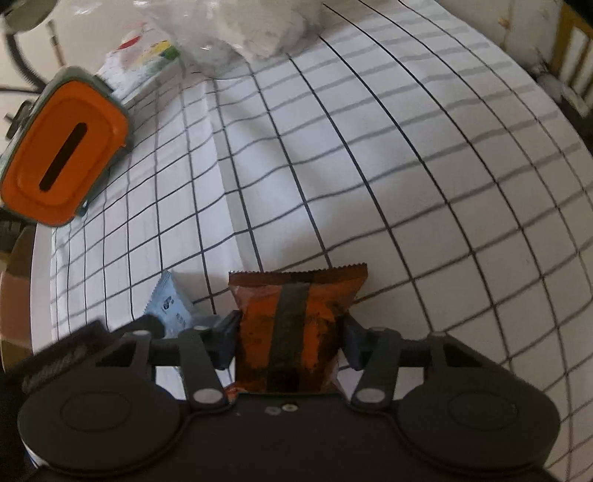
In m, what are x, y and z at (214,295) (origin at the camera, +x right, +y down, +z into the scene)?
(-0.060, 0.033, 0.205)

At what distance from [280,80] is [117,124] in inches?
7.97

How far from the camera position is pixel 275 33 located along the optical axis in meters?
0.226

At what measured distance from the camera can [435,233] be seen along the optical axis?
6.52 inches

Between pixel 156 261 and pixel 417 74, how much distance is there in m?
0.303

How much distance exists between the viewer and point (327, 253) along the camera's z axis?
7.31 inches

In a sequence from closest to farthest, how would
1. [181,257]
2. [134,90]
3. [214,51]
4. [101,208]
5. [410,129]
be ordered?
1. [410,129]
2. [181,257]
3. [214,51]
4. [101,208]
5. [134,90]

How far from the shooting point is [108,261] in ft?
0.854

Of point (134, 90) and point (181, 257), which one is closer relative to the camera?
point (181, 257)

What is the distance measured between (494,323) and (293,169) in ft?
0.607

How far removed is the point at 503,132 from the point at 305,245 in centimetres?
19.4

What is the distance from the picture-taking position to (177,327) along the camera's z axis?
18.4 cm

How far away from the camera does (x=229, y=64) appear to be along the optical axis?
0.281 meters

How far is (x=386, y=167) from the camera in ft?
0.620

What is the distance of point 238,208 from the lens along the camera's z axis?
0.217 metres

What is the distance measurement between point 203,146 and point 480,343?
28.9cm

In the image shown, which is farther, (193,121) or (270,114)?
(193,121)

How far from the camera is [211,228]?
222 mm

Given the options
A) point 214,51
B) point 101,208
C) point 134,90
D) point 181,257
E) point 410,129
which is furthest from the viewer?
point 134,90

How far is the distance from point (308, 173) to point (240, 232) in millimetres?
69

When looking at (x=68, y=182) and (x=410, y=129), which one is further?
(x=68, y=182)

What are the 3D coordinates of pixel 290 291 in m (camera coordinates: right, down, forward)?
(-0.001, 0.018, 0.126)

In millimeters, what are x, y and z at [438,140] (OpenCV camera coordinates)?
(114, -87, 180)
